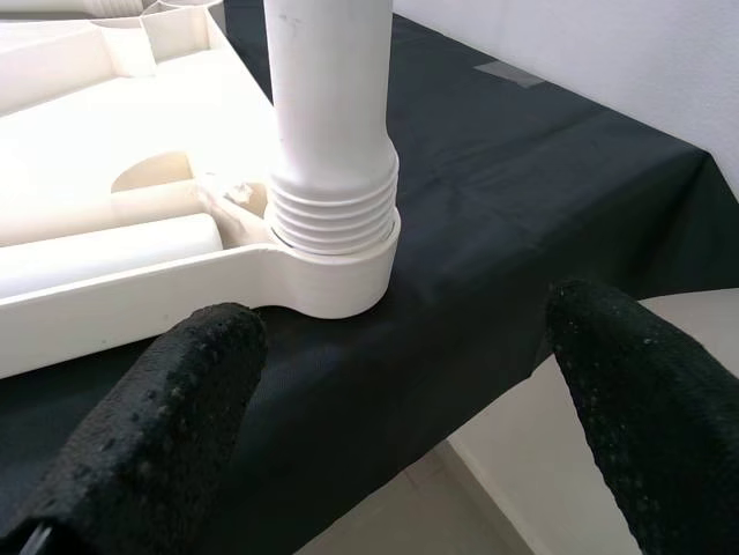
the surface at column 659, row 258 depth from viewpoint: 0.383 m.
3D dist the surface at column 688, row 155 to the surface at column 363, row 257: 0.288 m.
distance from the surface at column 587, row 156 to the surface at column 659, row 258: 0.117 m.
the surface at column 587, row 156 depth estimate: 0.338 m.
depth reading for the surface at column 363, row 257: 0.192 m.
lens-to-surface at column 680, row 401 distance: 0.064 m.
viewer distance to the surface at column 204, row 392: 0.073 m.
